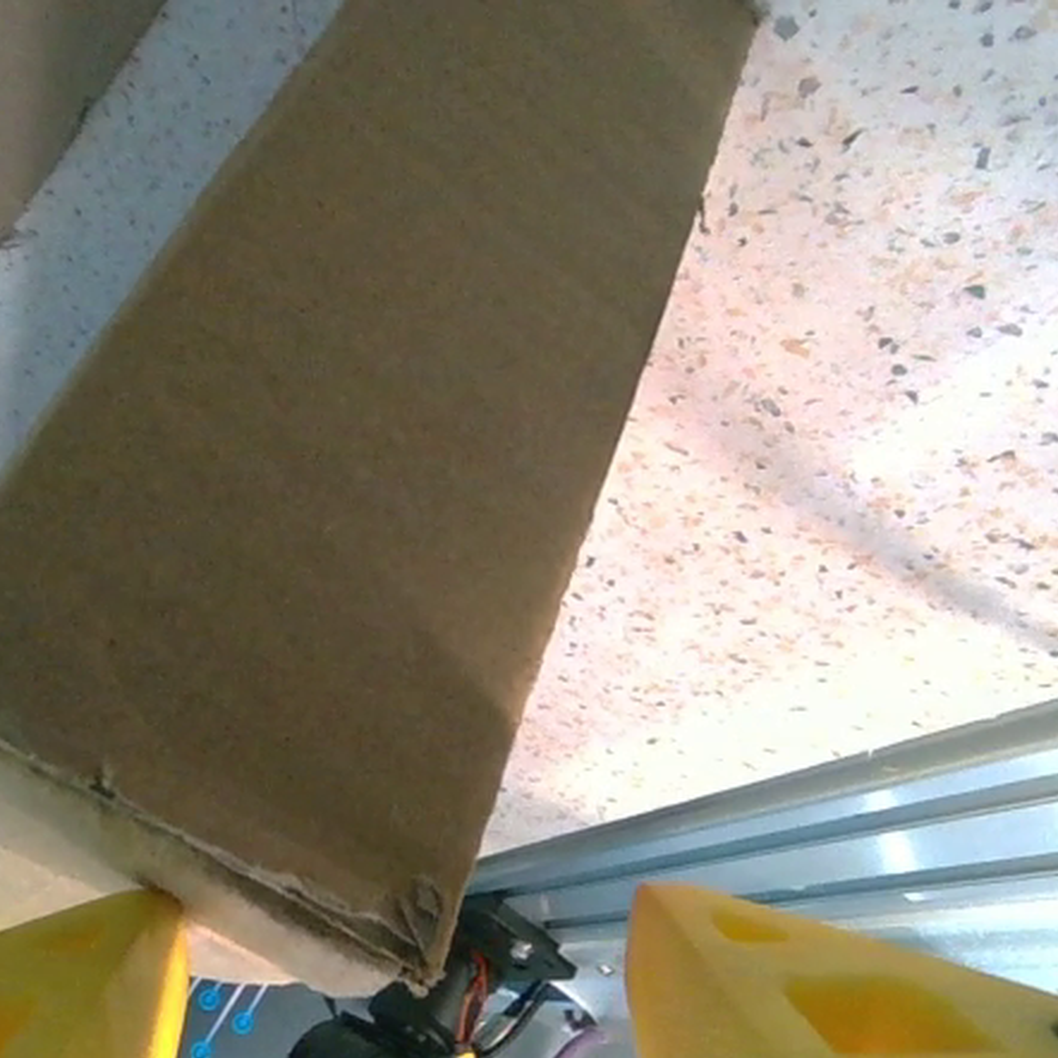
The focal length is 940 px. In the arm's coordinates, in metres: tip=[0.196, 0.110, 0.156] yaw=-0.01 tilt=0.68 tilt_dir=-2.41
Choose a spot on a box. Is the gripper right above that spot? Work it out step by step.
Box: pixel (341, 429)
Spot straight below the gripper: (812, 222)
Gap right in the image ≈ -0.022 m
Gap up in the image ≈ 0.035 m (as if seen from straight overhead; perspective puts the point's pixel below the landing spot)
Image right, in the arm's axes = (cos(yaw), sin(yaw)) = (cos(-0.01), sin(-0.01)) = (1.000, -0.010)
Image up, in the arm's axes = (-sin(yaw), cos(yaw)) = (0.010, 1.000)
Move = gap right × image right + gap up × image up = -0.022 × (1.000, -0.010) + 0.035 × (0.010, 1.000) = (-0.022, 0.035) m
Goal = tip + move = (0.196, 0.110) + (-0.022, 0.035) = (0.174, 0.145) m
Length of the move = √((-0.022)² + 0.035²) = 0.041 m
Lined up (within 0.02 m)? 0.041 ≥ 0.02, so no
